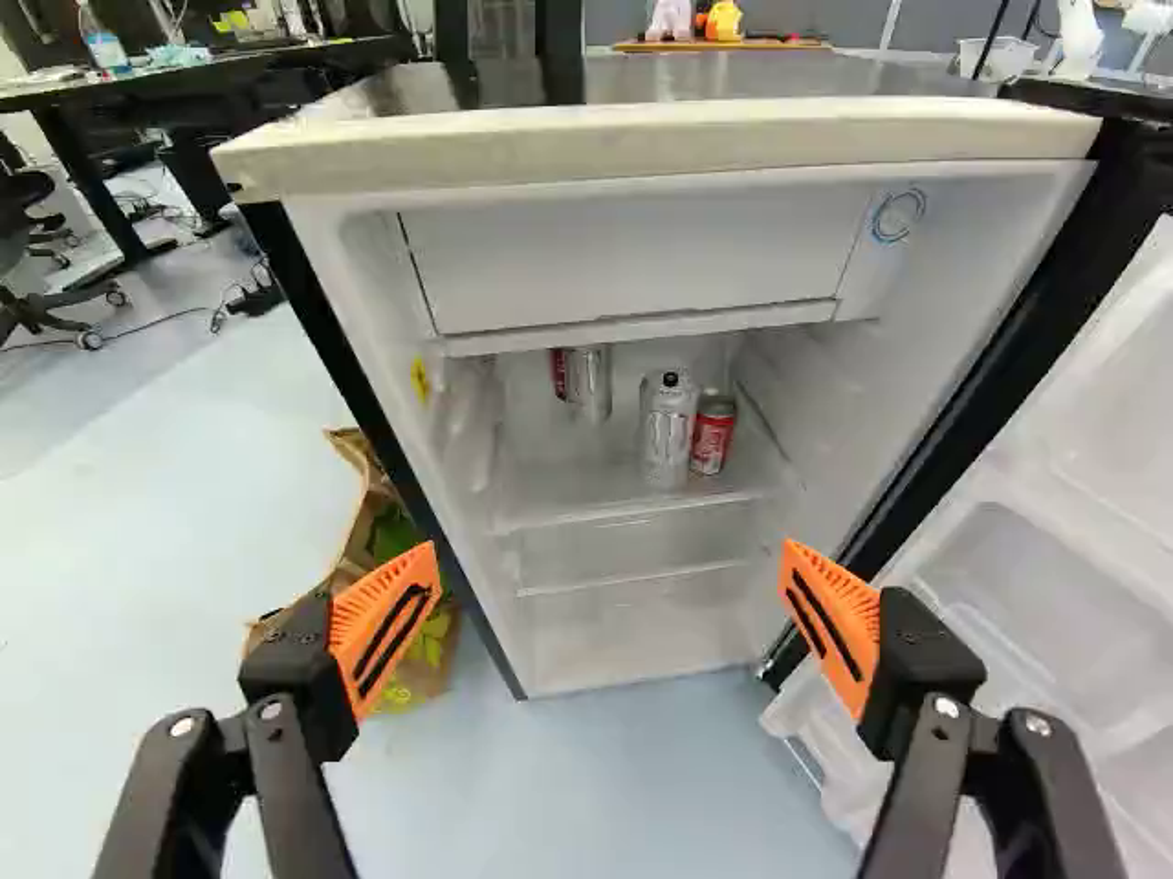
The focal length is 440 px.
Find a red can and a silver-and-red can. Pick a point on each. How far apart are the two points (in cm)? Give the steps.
Red can: at (713, 434), depth: about 52.4 cm
Silver-and-red can: at (587, 381), depth: about 58.6 cm
Offset in the image plane: about 17.1 cm
Depth offset = 58.6 - 52.4 = 6.2 cm
Distance = sqrt(offset in the image plane^2 + depth offset^2) = sqrt(17.1^2 + 6.2^2) = 18.2 cm
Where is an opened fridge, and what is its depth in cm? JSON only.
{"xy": [658, 151], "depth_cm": 19.7}
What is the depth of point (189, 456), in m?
1.169
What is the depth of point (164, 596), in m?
0.884
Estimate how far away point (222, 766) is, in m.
0.101
